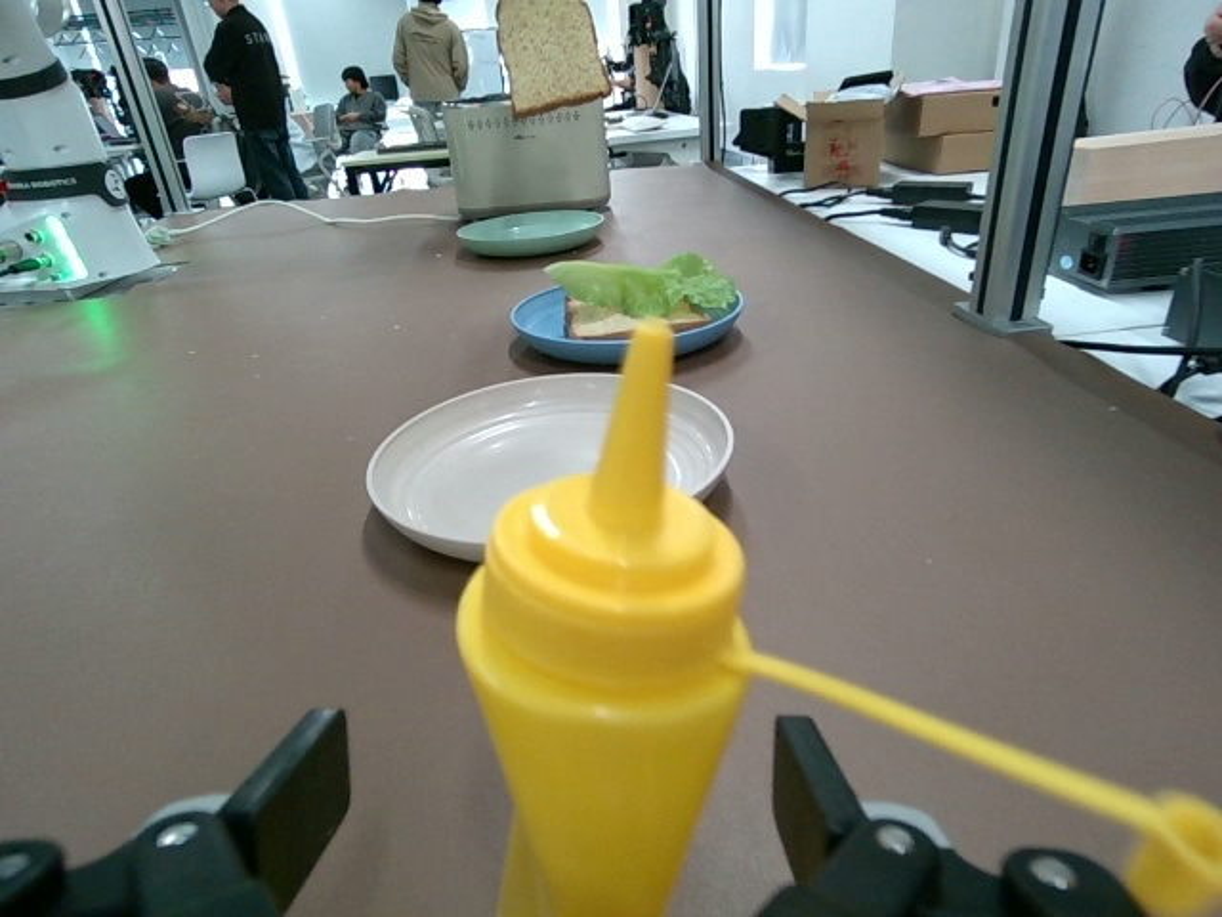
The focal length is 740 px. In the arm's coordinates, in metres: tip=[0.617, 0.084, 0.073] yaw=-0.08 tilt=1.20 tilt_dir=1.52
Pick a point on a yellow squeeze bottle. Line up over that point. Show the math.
Yellow squeeze bottle: at (600, 625)
Spot straight below the gripper: below the picture
Gap right in the picture ≈ 0.013 m
Gap up in the picture ≈ -0.034 m, ignoring height (the point only appears above the landing spot because of the viewpoint)
Picture right, in the arm's axes = (cos(yaw), sin(yaw)) = (cos(-0.08), sin(-0.08)) = (0.997, -0.080)
Picture up, in the arm's axes = (-sin(yaw), cos(yaw)) = (0.080, 0.997)
Move = gap right × picture right + gap up × picture up = 0.013 × (0.997, -0.080) + (-0.034) × (0.080, 0.997) = (0.010, -0.035) m
Target = tip + move = (0.617, 0.084) + (0.010, -0.035) = (0.627, 0.049) m
Length of the move = √(0.010² + (-0.035)²) = 0.036 m
Already lined up (within 0.02 m)? 0.036 ≥ 0.02, so no
